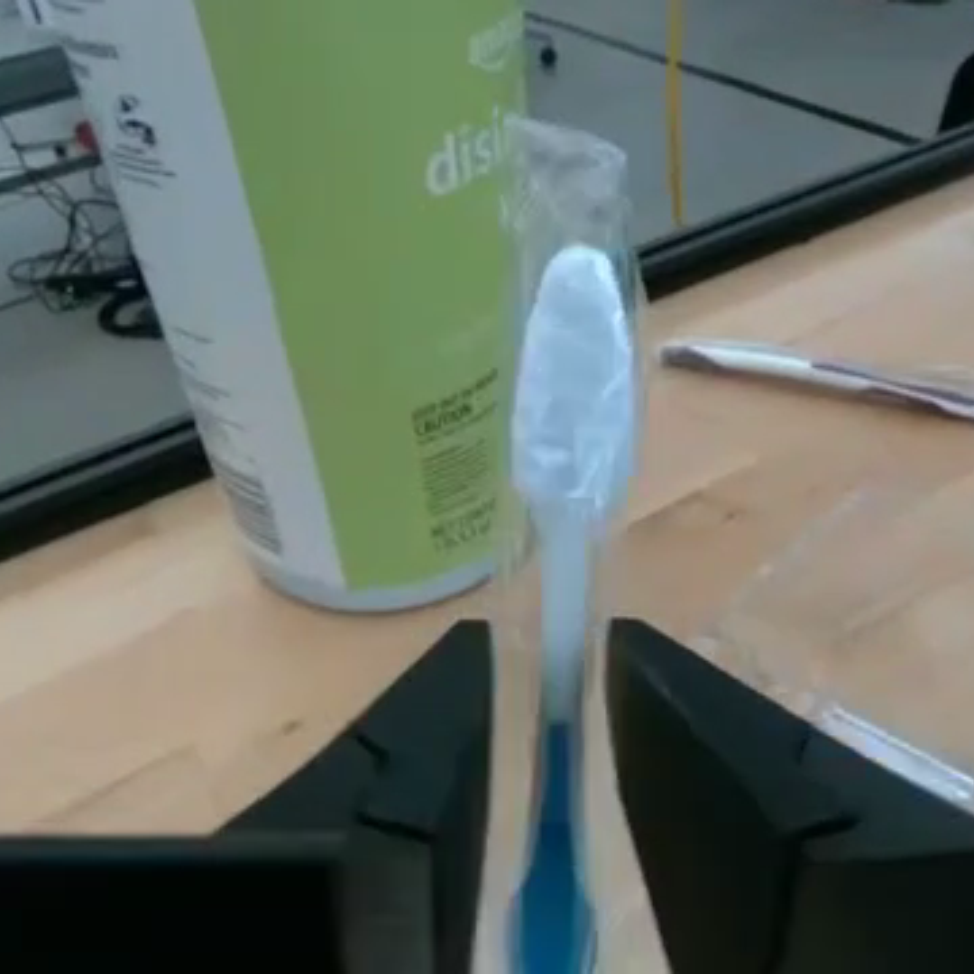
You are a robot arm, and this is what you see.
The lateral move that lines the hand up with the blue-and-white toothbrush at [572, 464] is 0.3 cm right.
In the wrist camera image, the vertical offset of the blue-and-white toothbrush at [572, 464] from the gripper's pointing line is 2.4 cm up.
